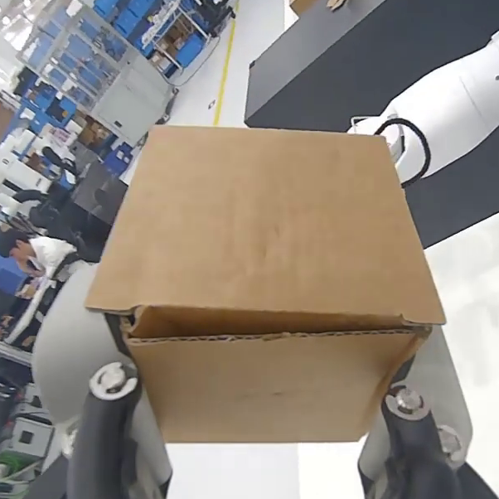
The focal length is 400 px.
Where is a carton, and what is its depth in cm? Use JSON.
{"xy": [266, 273], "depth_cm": 9.9}
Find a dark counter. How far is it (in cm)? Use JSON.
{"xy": [407, 24], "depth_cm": 92.9}
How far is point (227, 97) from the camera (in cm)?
412.8
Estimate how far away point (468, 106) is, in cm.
45.2
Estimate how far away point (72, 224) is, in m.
3.92
